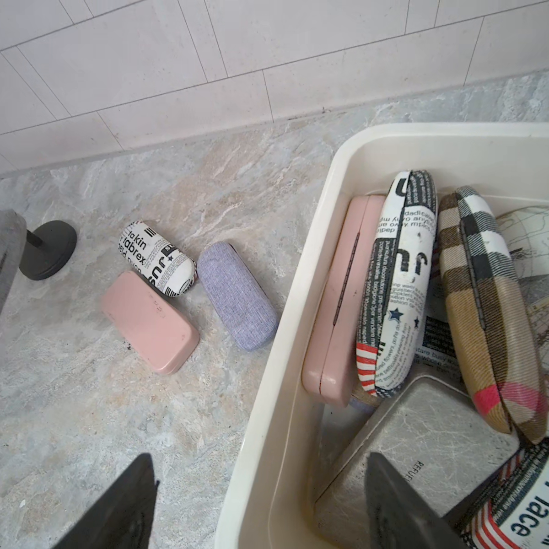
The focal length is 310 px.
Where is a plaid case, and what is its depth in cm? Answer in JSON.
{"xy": [492, 336], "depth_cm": 17.0}
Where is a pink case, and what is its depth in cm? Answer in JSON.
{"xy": [154, 326], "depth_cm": 40.9}
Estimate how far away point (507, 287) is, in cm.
17.8
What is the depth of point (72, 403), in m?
0.432
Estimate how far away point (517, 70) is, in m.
0.465
